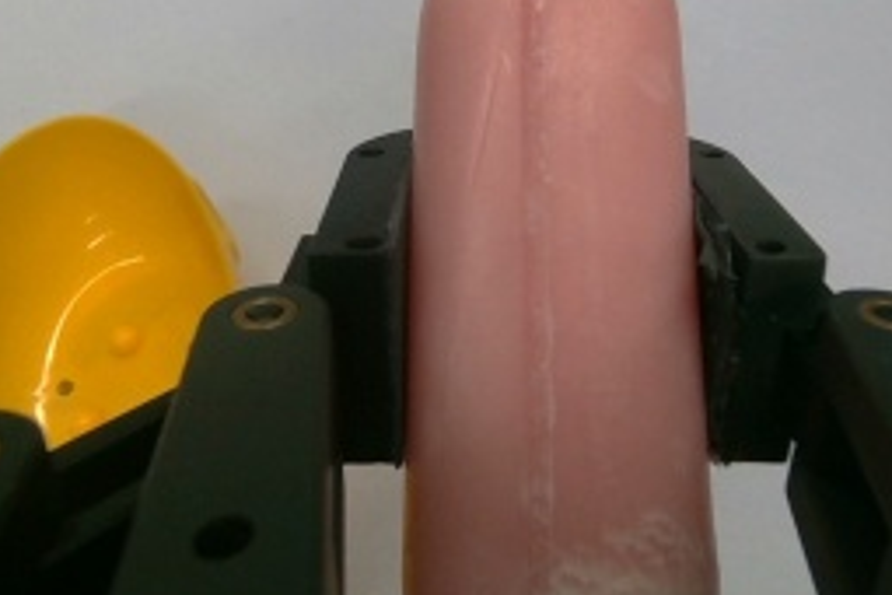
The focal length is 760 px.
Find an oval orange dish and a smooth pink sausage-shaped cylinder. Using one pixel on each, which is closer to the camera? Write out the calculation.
Oval orange dish: at (82, 257), depth ≈ 18.5 cm
Smooth pink sausage-shaped cylinder: at (561, 512), depth ≈ 7.2 cm
Compare the depths: 7.2 < 18.5
Closer: smooth pink sausage-shaped cylinder
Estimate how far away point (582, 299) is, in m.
0.078
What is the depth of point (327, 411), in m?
0.063
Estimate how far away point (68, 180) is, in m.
0.178
